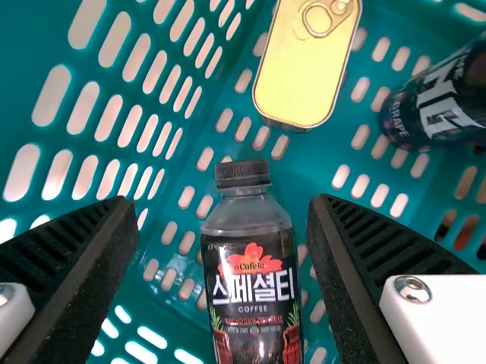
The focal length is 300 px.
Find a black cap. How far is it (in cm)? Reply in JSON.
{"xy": [252, 172], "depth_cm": 19.7}
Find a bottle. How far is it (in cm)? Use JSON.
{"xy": [248, 249], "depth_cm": 18.3}
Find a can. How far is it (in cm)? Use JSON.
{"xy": [437, 109], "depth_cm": 16.1}
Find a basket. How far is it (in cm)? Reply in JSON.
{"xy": [125, 94], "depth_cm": 15.2}
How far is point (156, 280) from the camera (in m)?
0.260
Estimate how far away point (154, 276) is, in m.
0.260
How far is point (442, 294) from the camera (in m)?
0.063
